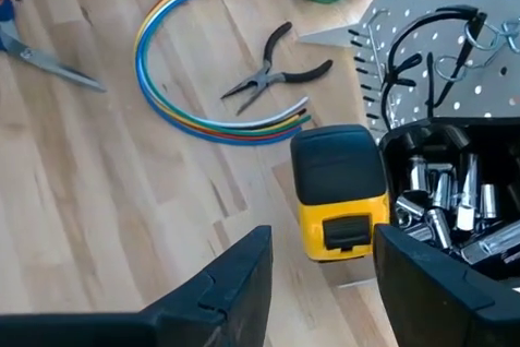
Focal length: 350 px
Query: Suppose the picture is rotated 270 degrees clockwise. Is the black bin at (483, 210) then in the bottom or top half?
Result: Top
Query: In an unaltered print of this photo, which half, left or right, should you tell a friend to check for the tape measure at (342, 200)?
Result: Right
